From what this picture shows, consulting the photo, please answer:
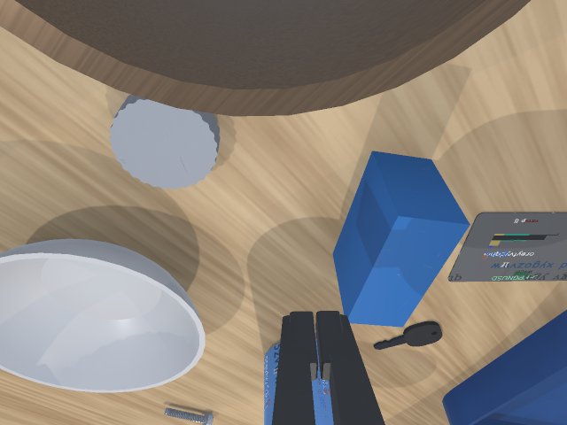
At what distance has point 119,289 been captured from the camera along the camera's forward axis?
225 millimetres

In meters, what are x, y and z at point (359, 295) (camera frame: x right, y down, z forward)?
(0.033, 0.036, 0.172)

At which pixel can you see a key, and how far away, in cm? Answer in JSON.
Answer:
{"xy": [415, 336], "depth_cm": 27.0}

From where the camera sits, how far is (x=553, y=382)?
324 mm

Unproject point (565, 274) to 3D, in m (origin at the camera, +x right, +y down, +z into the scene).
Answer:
(0.168, 0.037, 0.238)

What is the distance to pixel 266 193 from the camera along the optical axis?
19.0cm

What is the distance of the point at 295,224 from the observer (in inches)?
8.00

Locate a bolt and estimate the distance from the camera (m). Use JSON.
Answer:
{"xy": [190, 416], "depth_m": 0.328}

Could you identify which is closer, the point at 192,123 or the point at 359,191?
the point at 192,123

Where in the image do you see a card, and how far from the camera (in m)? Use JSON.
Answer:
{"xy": [514, 248], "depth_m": 0.221}

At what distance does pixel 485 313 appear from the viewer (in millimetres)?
262

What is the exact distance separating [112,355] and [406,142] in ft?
0.682

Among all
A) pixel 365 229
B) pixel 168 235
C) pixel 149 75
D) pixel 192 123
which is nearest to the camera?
pixel 149 75

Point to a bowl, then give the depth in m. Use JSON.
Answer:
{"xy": [94, 318], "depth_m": 0.240}

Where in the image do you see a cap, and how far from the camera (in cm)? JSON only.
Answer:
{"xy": [164, 142], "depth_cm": 15.5}

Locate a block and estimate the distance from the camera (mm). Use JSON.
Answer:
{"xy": [395, 239], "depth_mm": 151}

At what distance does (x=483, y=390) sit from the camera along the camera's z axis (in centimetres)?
30.3

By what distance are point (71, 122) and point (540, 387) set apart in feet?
1.269

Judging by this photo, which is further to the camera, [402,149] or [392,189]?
[402,149]

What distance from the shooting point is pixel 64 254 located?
16.1 cm

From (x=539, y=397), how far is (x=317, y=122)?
332 millimetres

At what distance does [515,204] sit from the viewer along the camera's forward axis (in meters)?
0.201

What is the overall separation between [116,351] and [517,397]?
27.2 centimetres
